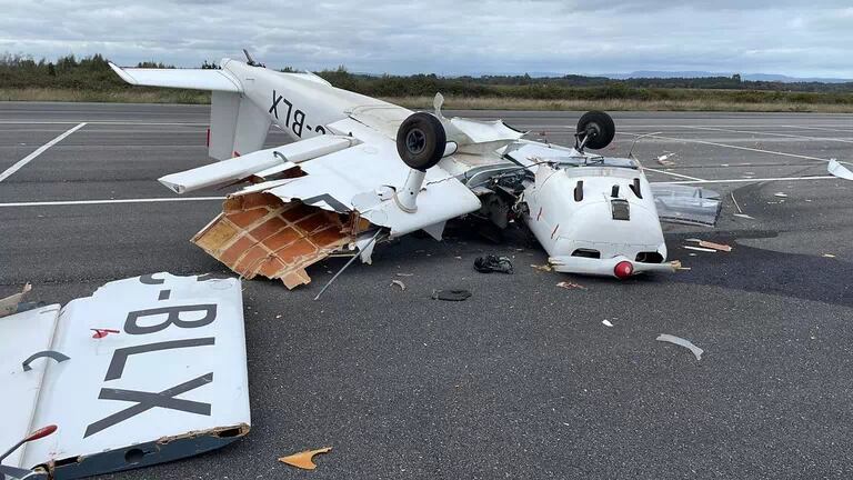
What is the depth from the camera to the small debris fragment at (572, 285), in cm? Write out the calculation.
Opposite edges: (556, 284), (585, 287)
Real span across the view ≈ 27.9 cm
Span in the image = √((585 − 556)² + (287 − 284)²) = 29 px
Focal length ≈ 620 px
Distance from the camera = focal length × real span ÷ span in the image = 620 × 27.9 ÷ 29 = 596.5 cm
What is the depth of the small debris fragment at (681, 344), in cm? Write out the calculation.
Opposite edges: (659, 334), (703, 355)
Real span across the view ≈ 37.3 cm
Span in the image = √((703 − 659)² + (355 − 334)²) = 49 px
Distance from the camera = focal length × real span ÷ span in the image = 620 × 37.3 ÷ 49 = 472.0 cm
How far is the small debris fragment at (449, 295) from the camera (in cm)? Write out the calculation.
Opposite edges: (431, 295), (471, 294)
Real span across the view ≈ 36.2 cm
Span in the image = √((471 − 431)² + (295 − 294)²) = 40 px
Distance from the camera = focal length × real span ÷ span in the image = 620 × 36.2 ÷ 40 = 561.1 cm
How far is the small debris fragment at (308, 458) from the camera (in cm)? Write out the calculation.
Opposite edges: (278, 459), (331, 449)
Real span across the view ≈ 28.7 cm
Span in the image = √((331 − 278)² + (459 − 449)²) = 54 px
Distance from the camera = focal length × real span ÷ span in the image = 620 × 28.7 ÷ 54 = 329.5 cm
